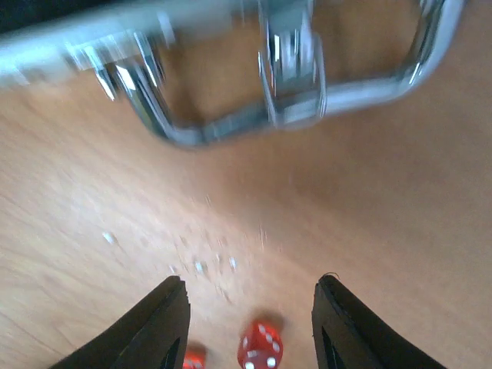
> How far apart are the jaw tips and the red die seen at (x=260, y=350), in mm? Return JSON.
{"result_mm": 51}
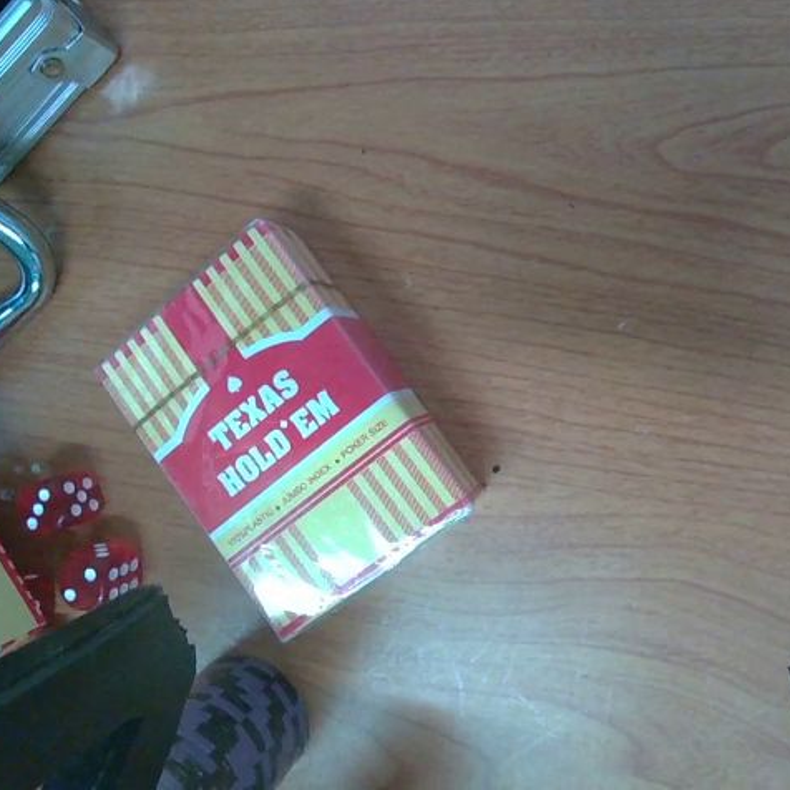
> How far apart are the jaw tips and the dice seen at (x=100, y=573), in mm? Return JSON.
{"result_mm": 144}
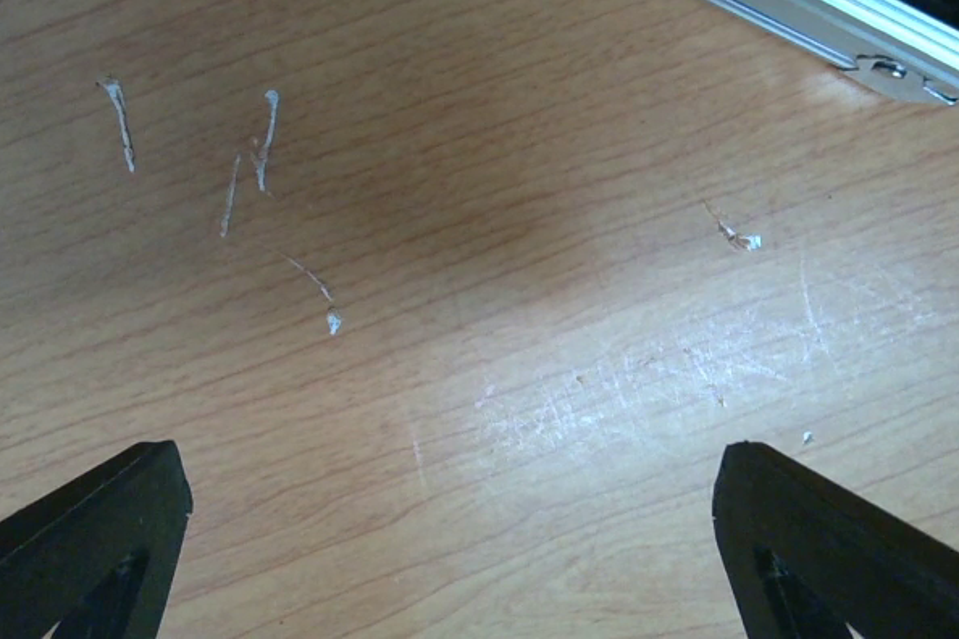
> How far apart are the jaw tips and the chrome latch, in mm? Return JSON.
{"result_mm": 105}
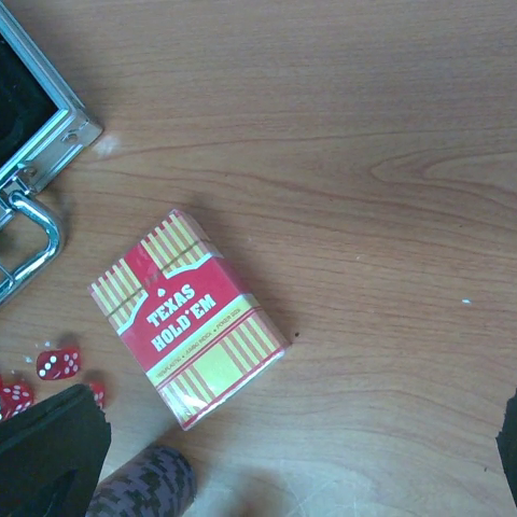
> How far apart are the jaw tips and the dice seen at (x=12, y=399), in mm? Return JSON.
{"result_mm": 217}
